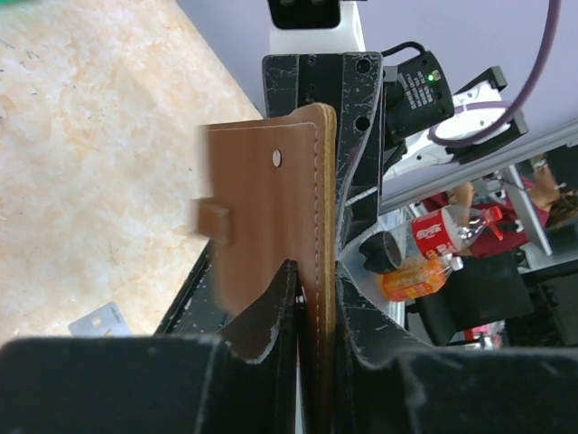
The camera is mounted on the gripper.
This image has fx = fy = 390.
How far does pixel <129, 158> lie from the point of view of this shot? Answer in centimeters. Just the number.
52
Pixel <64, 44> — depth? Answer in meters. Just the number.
0.50
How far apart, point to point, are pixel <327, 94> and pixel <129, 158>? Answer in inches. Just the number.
15
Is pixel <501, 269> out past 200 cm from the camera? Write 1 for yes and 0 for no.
1
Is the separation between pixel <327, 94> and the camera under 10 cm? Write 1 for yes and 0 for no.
0
